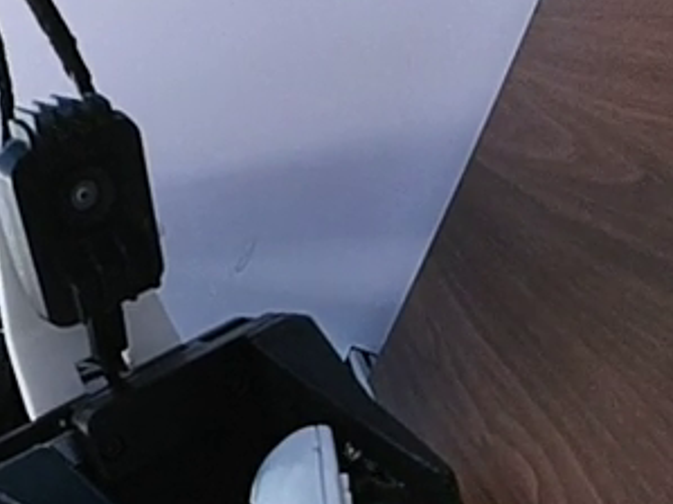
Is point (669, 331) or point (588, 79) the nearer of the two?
point (669, 331)

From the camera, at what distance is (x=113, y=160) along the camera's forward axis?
0.179m

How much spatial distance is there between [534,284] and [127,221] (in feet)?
1.174

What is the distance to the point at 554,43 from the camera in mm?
576

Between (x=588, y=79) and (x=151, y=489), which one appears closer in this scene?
(x=151, y=489)

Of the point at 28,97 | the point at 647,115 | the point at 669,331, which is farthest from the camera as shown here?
the point at 28,97

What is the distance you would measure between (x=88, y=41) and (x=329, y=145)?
9.22 inches

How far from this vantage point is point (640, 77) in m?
0.450

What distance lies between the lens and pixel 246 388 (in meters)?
0.207

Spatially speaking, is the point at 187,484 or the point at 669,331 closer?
the point at 187,484

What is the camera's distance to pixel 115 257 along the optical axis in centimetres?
18.7

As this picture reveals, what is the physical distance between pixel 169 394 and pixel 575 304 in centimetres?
31.0

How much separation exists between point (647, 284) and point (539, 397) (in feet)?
0.334

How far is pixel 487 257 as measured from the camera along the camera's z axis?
0.570 m

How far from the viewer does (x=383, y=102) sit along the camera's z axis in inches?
26.99

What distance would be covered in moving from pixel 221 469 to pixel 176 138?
50.2 centimetres

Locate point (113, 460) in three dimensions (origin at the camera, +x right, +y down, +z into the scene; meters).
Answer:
(-0.057, 0.053, 0.184)

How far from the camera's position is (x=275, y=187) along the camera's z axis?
2.288ft

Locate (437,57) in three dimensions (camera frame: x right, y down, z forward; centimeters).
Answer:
(9.3, -17.7, 67.9)

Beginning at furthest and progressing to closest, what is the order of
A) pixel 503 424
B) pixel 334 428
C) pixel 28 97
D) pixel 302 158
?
pixel 302 158 > pixel 28 97 > pixel 503 424 > pixel 334 428

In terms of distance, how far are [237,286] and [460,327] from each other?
0.791 ft

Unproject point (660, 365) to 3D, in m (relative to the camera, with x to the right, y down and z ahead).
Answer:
(0.160, 0.052, 0.351)

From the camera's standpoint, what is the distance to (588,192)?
469mm
